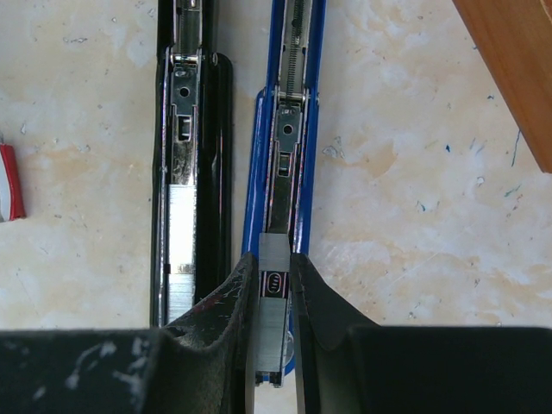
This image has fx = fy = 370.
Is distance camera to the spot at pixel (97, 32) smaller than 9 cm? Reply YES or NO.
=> NO
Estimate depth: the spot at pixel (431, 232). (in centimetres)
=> The spot at pixel (431, 232) sits about 20.1 cm away.
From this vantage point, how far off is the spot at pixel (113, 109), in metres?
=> Roughly 0.192 m.
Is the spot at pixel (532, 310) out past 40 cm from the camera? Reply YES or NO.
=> NO
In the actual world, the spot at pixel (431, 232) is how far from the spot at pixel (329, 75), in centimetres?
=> 10.0 cm
